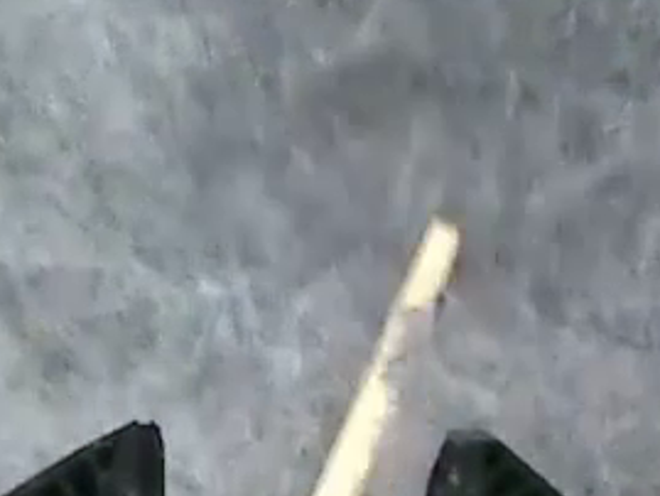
- Depth of point (430, 128) from the viewer in cm?
= 15.0
- How far is point (202, 494) from me, looking through this camera in cm?
= 16.3
- Range to point (531, 271) in cm?
= 15.5
- How far does the camera sit from point (62, 359) in cm?
= 15.7
- What is the distance between the camera and point (15, 359) in cm?
= 15.7
